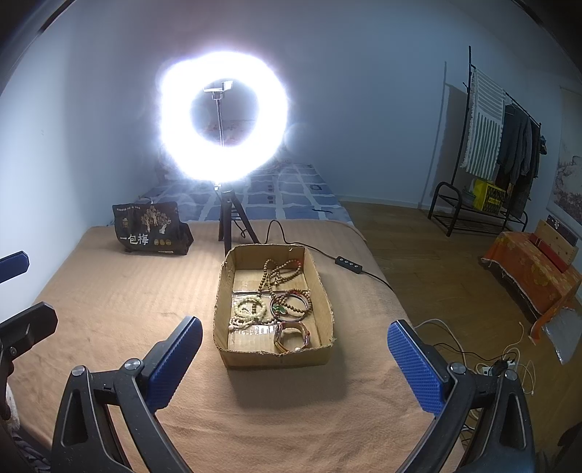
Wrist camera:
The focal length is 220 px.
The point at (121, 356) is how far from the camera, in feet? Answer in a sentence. From the lens, the point at (121, 356) is about 0.9 ft away.
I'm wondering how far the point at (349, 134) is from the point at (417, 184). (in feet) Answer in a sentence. In the real scene, the point at (417, 184) and the point at (349, 134) are separated by 2.7 ft, point to point.
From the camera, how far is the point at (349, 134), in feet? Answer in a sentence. The camera's distance to the point at (349, 134) comes out to 5.2 ft.
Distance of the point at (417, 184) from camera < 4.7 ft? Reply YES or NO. NO
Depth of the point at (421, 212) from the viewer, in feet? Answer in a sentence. Looking through the camera, the point at (421, 212) is about 6.1 ft away.
